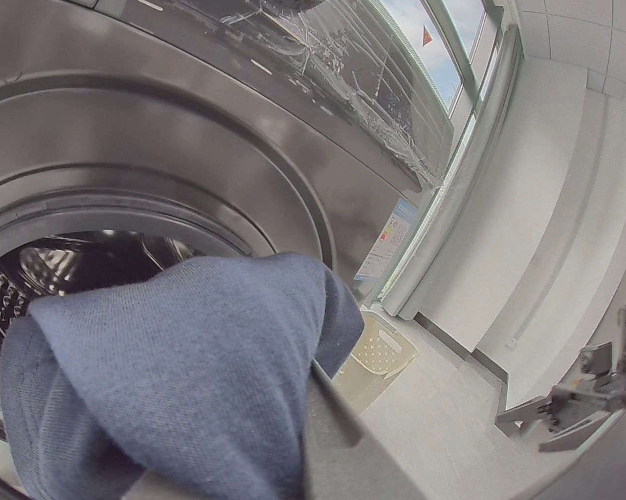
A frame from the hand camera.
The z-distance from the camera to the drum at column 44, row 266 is 307 millimetres.
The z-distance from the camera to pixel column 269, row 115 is 145 millimetres.
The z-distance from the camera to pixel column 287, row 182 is 186 millimetres.
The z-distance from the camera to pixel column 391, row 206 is 282 millimetres.
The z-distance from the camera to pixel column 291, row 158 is 174 millimetres.
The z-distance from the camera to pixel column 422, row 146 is 252 millimetres.
